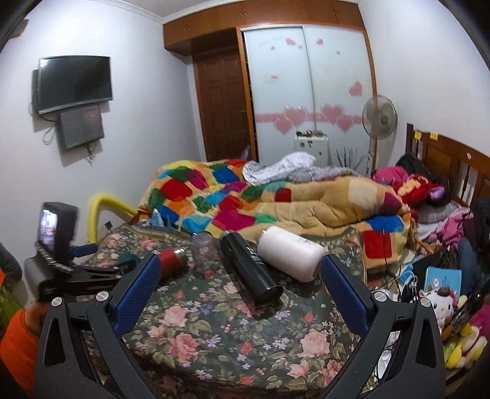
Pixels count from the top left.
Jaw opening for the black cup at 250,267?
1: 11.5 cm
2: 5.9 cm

2

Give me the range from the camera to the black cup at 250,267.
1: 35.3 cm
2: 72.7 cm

1

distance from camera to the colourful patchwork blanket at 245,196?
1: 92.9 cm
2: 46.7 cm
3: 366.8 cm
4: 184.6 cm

1

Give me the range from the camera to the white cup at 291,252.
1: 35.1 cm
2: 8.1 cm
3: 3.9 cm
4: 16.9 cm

1

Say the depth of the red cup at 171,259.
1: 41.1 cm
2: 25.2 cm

1

